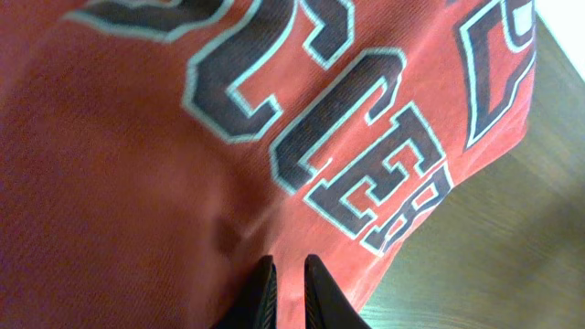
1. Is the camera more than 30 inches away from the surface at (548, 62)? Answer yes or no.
No.
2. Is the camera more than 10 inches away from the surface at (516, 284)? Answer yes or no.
Yes.
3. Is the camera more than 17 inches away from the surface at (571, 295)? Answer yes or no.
Yes.
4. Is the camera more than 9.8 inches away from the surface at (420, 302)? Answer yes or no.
Yes.
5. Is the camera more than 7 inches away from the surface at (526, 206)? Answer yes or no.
Yes.
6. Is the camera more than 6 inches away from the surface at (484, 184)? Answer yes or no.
Yes.
